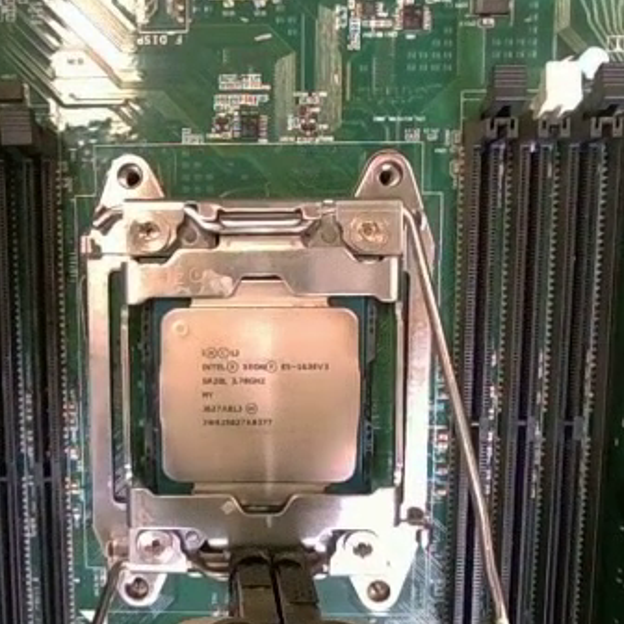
**How wide do my fingers need to spread to hold the cpu at column 260, row 390? Report lengths in centimeters.**
4.3

**Find the depth of the green motherboard at column 177, row 54. Report lengths in centimeters.**
15.6

**From this vantage point, how far off is the cpu at column 260, row 390? Report lengths in centimeters.**
15.7

